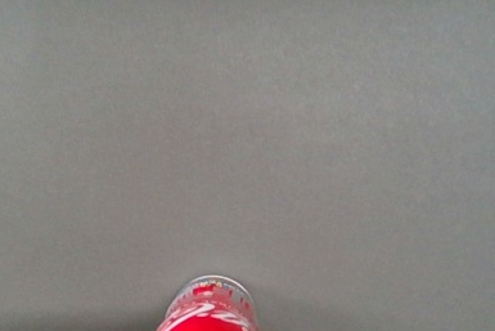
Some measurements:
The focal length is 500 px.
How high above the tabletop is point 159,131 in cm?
~0.0cm.
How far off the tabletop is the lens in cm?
~30.1cm.
